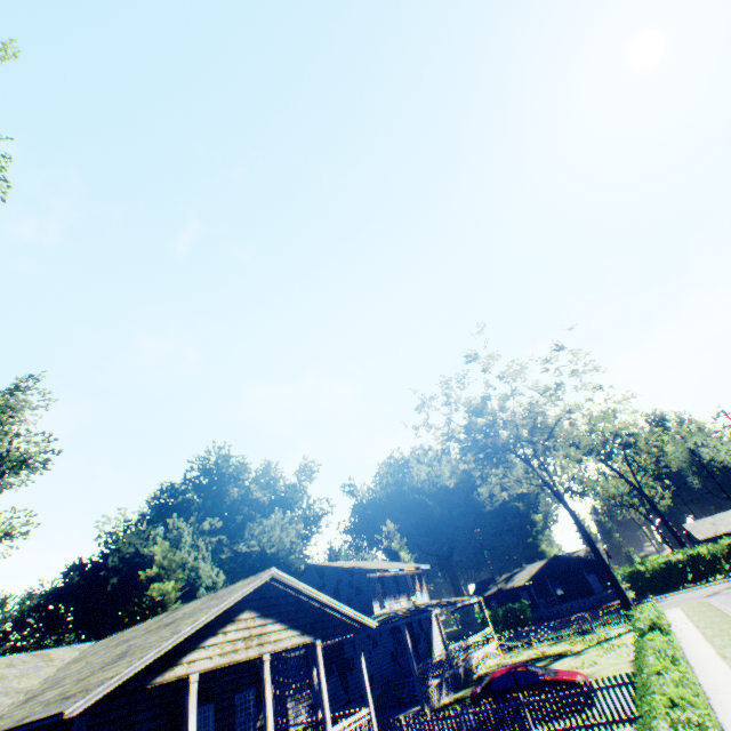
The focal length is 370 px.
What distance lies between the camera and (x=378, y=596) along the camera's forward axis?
29.9m

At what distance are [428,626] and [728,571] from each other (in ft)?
104

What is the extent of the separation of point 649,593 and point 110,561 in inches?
2217

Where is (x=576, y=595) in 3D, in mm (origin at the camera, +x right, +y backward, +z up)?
(30252, -52469, -33039)

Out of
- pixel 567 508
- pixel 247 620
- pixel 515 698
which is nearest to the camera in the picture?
pixel 247 620

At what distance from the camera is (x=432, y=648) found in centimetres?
3209

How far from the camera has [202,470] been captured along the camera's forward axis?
48.2 metres

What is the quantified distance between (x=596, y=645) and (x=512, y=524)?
5384 centimetres

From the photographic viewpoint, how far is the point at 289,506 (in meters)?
50.3

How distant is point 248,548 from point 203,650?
36.8m

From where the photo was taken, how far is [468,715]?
13.6 meters

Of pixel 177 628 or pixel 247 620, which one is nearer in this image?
pixel 177 628

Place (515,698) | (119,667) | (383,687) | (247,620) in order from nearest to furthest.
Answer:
(119,667) → (247,620) → (515,698) → (383,687)

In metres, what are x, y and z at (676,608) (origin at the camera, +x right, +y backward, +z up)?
(23.87, -28.03, -18.61)

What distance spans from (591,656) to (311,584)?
2089cm

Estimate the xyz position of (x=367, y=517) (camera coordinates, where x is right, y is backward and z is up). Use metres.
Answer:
(0.37, -79.12, -33.01)

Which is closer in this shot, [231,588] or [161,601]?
[231,588]

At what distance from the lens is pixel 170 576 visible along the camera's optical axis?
109 feet

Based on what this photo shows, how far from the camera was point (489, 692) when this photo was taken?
50.0 ft

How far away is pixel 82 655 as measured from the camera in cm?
1362

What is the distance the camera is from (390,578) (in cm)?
3197

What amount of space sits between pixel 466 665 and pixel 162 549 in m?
27.8

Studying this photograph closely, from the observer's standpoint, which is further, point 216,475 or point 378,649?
point 216,475
